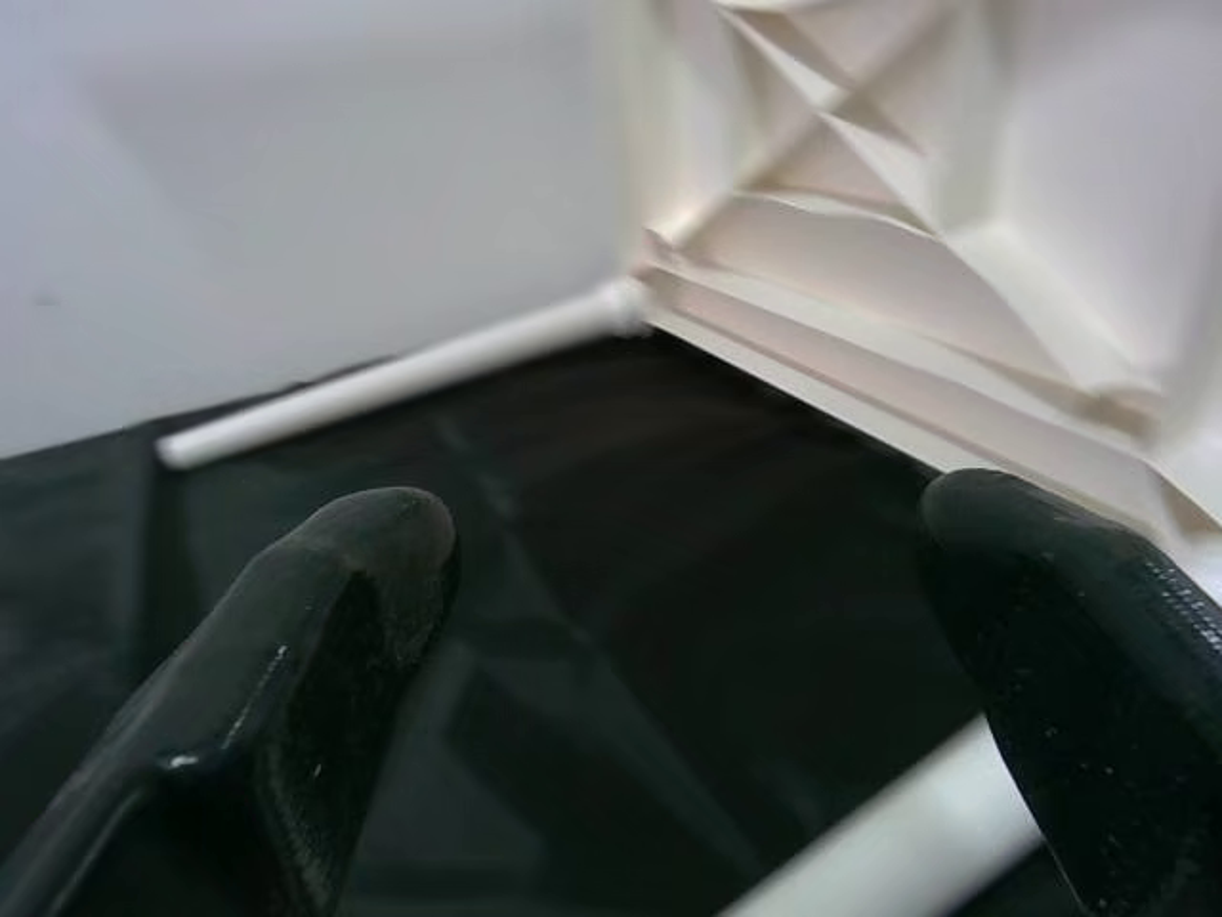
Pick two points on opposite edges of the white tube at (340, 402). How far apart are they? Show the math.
Actual size ≈ 38.6 cm
Edges: (164, 461), (644, 301)
Size in pixels = sqrt((644 - 164)^2 + (461 - 301)^2) = 506 px
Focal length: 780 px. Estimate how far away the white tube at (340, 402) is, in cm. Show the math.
Depth = focal length * actual size / size in pixels = 780 * 38.6 / 506 = 59.5 cm
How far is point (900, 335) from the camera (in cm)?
42.1
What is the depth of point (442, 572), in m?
0.094
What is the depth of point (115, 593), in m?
0.421
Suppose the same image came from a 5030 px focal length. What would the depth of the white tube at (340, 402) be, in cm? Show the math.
Depth = focal length * actual size / size in pixels = 5030 * 38.6 / 506 = 383.7 cm
